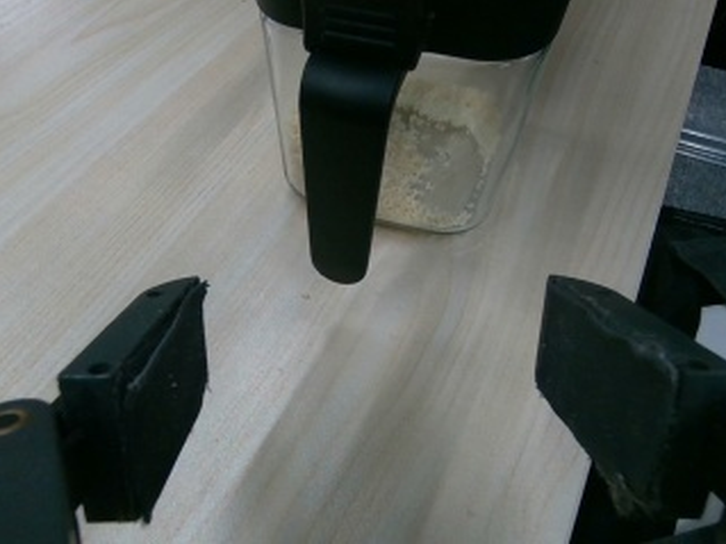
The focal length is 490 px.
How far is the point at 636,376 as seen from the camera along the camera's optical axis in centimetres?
7.3

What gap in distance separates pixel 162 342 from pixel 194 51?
19.2 centimetres

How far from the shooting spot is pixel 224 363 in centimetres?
14.0

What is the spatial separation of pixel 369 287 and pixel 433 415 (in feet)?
0.142

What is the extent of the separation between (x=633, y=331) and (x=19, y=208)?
0.191 meters

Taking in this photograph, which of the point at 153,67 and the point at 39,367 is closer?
the point at 39,367

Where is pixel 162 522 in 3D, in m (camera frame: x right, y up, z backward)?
(-0.049, -0.061, -0.117)

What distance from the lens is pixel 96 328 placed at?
0.144 metres

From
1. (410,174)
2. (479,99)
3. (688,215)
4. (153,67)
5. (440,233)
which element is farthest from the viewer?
(688,215)

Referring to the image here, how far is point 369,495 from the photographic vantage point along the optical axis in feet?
0.403

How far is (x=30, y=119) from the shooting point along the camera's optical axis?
0.195 m

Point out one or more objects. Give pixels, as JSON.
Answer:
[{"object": "clear jar", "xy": [399, 144]}]

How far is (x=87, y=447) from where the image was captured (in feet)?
0.209

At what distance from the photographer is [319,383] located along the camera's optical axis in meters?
0.138

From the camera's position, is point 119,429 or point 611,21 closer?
point 119,429

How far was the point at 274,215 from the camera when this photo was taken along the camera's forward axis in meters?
0.171

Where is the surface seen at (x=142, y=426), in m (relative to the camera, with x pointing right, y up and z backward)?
(-0.031, -0.022, -0.068)

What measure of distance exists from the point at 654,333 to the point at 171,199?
0.152 metres
